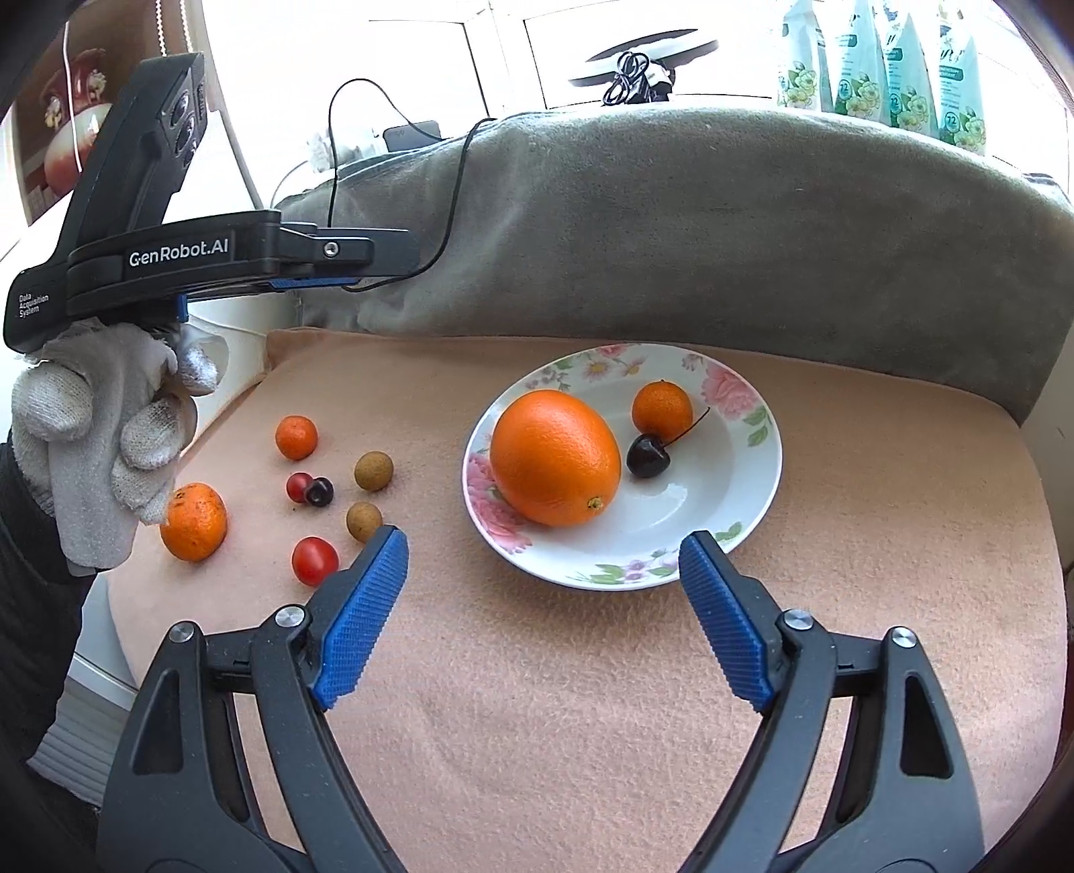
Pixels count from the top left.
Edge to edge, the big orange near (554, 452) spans 7.0 cm.
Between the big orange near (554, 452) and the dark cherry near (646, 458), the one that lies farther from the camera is the dark cherry.
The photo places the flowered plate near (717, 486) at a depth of 20.7 cm.
